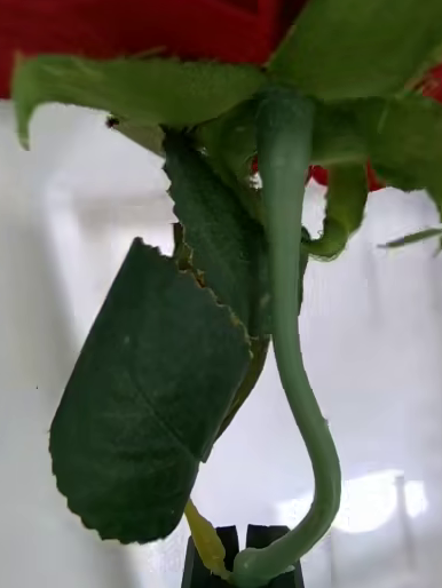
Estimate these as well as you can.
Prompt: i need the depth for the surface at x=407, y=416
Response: 297 mm.

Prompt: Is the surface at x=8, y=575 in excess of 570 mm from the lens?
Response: No.

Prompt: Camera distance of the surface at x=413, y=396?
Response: 298 mm.

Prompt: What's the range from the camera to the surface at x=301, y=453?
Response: 279 mm.

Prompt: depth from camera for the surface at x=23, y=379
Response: 240 mm.

